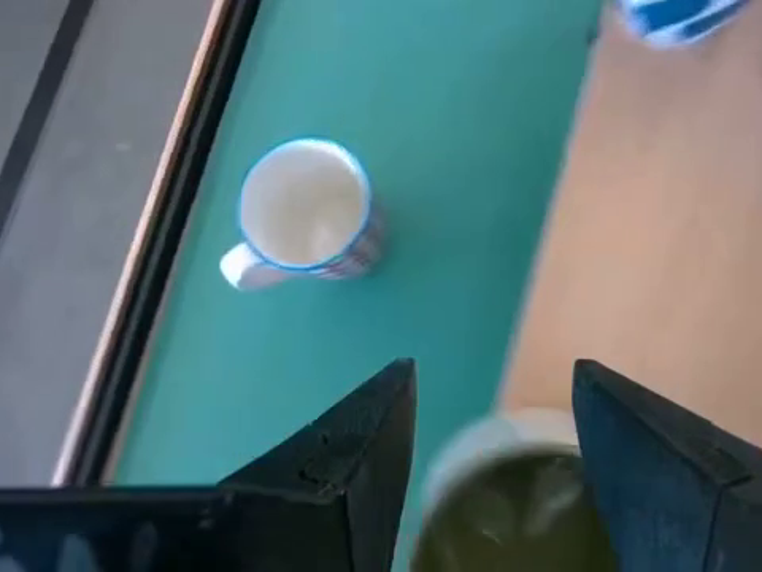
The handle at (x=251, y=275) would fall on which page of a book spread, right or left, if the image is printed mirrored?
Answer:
Right
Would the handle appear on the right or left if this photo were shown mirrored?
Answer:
Right
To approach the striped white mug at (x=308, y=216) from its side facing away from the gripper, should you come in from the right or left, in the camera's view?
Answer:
Left
